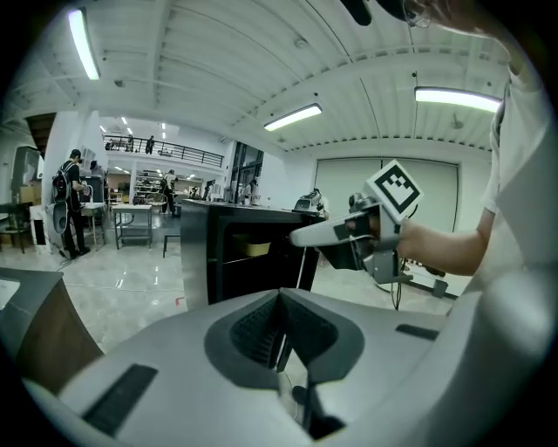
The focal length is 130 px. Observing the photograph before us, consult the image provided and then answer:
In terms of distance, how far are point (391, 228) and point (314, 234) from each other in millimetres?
96

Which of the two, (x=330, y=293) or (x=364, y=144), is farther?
(x=364, y=144)

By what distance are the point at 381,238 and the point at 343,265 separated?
83mm

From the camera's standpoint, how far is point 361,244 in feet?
0.560

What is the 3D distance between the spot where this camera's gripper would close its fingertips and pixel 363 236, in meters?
0.113

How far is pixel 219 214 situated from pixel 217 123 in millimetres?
3602

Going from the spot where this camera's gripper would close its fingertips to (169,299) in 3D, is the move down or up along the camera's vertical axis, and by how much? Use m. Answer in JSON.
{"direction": "down", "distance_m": 0.753}

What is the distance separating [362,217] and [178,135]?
6463mm

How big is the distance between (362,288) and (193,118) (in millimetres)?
4851

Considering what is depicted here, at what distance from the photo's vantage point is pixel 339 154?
297.1 cm

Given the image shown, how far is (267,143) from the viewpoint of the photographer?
3.538 metres

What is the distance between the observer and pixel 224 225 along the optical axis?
0.255 m

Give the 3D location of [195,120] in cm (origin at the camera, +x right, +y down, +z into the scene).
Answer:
(-193.7, -239.6, 229.9)

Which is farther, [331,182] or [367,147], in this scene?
[331,182]

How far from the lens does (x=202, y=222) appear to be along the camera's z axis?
0.809 feet

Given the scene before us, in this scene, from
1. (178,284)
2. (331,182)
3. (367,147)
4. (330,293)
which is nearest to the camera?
(178,284)

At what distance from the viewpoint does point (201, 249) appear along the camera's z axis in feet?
0.844

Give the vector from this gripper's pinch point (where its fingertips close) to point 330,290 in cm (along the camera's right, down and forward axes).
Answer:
(75.9, 94.9, 167.5)

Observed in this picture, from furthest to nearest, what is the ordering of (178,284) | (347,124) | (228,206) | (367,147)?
(367,147), (347,124), (178,284), (228,206)

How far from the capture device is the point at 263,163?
4.630 m

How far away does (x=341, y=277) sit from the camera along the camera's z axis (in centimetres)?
223.5

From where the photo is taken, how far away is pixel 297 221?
1.526ft

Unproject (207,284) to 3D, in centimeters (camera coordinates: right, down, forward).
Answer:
(-15.6, 13.2, 25.1)

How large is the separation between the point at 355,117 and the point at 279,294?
3.021 m

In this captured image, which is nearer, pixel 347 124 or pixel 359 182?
pixel 347 124

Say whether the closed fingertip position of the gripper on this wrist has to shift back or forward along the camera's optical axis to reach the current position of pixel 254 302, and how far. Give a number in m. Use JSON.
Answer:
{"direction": "back", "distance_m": 0.024}
